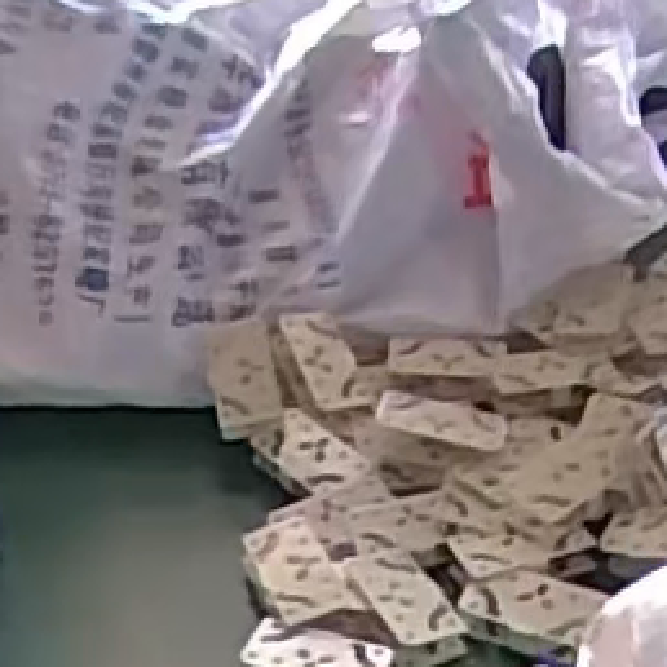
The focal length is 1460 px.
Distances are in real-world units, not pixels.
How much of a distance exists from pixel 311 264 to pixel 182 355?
11.3 centimetres

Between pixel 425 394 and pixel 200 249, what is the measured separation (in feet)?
0.650

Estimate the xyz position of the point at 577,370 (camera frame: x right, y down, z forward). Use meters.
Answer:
(0.159, 0.025, 0.968)

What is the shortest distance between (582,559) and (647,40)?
2.122ft

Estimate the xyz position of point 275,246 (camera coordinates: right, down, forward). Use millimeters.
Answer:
(-42, -63, 1061)

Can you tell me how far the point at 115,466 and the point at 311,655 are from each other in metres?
0.250

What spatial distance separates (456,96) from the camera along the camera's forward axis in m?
1.071

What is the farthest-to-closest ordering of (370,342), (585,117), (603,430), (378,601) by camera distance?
(585,117), (370,342), (603,430), (378,601)

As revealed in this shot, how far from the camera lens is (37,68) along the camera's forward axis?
110.8cm

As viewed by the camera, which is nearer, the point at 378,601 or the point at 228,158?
the point at 378,601

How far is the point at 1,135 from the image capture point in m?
1.104

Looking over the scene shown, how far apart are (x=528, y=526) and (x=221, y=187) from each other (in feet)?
1.159

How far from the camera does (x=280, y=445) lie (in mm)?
941

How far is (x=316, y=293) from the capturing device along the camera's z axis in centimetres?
101.9

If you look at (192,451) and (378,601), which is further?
(192,451)

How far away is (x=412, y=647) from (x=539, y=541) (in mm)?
105

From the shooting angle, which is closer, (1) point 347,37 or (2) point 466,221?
(2) point 466,221

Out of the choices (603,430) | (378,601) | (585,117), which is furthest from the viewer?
(585,117)

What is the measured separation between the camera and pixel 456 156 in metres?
1.092

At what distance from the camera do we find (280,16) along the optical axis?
1.285 m

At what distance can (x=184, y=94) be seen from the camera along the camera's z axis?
113.7 cm

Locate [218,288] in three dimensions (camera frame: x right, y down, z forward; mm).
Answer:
(-81, -32, 1029)

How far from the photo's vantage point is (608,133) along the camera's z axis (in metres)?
1.159
